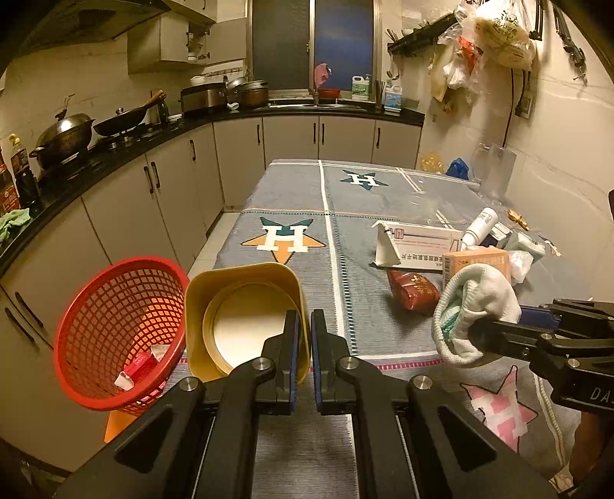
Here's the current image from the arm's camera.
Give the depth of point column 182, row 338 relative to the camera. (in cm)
The depth is 17.3 cm.

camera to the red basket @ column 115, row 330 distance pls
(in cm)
Roughly 25.3 cm.

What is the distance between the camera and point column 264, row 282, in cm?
Its depth is about 13.1 cm.

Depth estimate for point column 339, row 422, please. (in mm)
I'd estimate 134 mm.

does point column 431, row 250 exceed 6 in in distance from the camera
Yes

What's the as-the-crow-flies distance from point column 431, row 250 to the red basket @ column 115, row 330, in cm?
Roughly 45.0 cm.

